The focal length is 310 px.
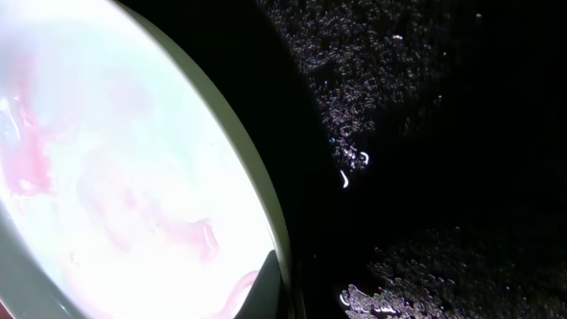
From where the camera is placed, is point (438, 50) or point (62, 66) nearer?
point (438, 50)

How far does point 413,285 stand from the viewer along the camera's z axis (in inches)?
3.30

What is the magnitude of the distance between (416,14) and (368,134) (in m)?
0.028

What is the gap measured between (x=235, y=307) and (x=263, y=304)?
60mm

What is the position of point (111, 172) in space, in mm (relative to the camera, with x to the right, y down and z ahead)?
(-68, 5, 122)

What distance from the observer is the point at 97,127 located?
117mm

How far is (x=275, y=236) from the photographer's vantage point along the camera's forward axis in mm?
78

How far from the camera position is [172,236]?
119 millimetres

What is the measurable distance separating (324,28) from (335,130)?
2.5cm

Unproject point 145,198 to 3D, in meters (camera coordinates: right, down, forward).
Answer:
(-0.053, 0.015, 0.119)

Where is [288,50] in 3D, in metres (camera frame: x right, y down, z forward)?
(0.001, -0.028, 0.080)

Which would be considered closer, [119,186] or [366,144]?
[366,144]

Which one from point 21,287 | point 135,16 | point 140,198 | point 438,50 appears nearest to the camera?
point 438,50

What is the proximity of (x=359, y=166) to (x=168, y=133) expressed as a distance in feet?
0.203

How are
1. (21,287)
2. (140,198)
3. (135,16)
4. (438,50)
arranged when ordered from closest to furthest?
(438,50)
(135,16)
(140,198)
(21,287)

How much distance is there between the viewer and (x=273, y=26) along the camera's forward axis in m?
0.080

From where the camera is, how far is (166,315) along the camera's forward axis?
141 mm

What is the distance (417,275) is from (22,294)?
191 millimetres

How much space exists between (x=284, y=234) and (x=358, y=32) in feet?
0.171

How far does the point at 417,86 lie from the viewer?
0.227 feet

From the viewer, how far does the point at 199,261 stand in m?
0.116

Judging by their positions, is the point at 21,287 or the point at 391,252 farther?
the point at 21,287

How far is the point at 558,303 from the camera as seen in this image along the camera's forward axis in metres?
0.069
